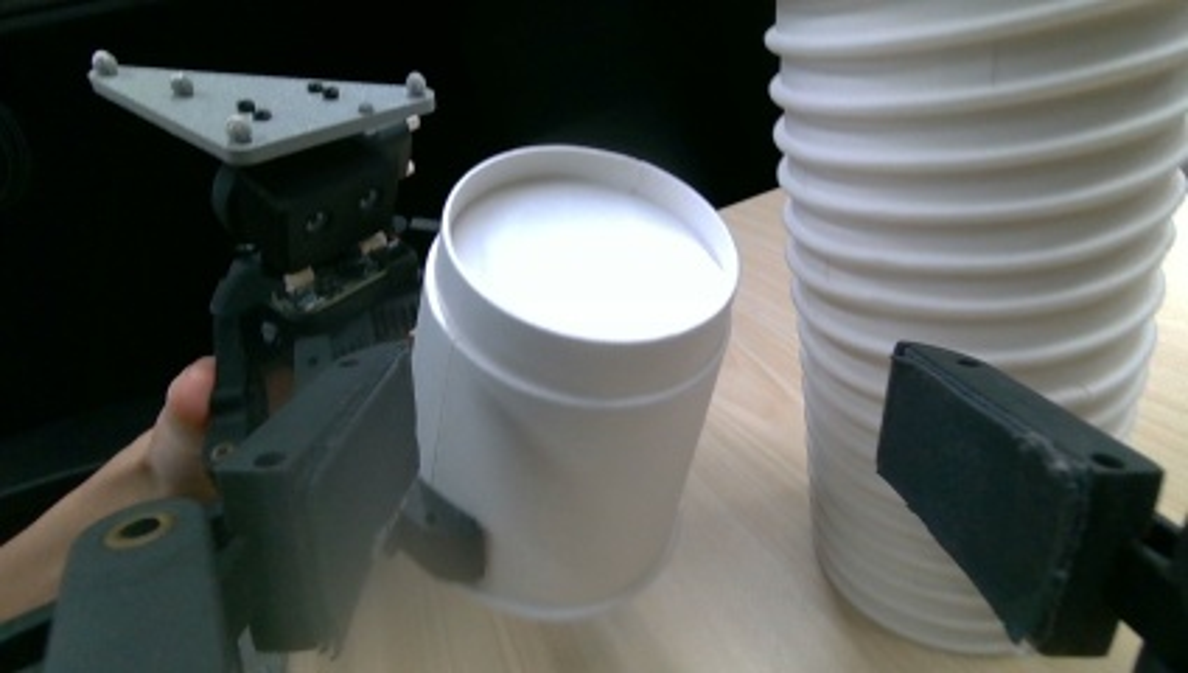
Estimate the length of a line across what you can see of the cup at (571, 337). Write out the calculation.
Real size ≈ 11.4 cm
Endpoints: (527, 614), (602, 151)
Size in pixels = √((602 − 527)² + (614 − 151)²) = 469 px
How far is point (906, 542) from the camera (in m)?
0.178
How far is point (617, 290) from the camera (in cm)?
12.5
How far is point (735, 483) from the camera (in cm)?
27.7
